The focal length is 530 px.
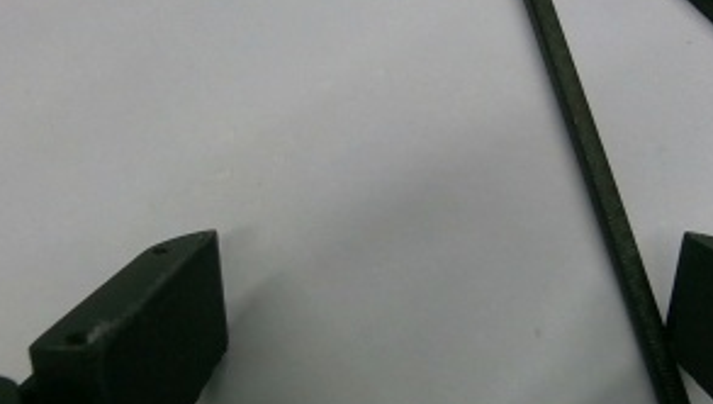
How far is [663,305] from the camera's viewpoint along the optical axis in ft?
0.33

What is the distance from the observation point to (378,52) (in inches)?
4.99

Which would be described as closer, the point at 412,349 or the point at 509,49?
the point at 412,349

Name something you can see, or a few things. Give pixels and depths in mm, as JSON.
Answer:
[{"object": "thin black rod", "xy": [599, 200], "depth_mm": 108}]

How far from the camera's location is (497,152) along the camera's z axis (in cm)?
11.5

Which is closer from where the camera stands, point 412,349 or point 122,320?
point 122,320

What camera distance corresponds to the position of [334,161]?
11.7 cm

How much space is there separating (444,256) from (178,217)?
0.186 feet

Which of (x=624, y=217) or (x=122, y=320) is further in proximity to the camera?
(x=624, y=217)

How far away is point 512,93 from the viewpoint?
120 millimetres

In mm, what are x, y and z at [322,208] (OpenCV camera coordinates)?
(-7, 1, 113)

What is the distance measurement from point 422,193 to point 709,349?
60 millimetres

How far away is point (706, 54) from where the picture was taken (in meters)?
0.12

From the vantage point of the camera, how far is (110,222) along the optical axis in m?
0.12

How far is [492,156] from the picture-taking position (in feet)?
0.38

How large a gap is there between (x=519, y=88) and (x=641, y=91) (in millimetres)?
28

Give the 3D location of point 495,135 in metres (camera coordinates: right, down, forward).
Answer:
(0.031, -0.015, 0.116)
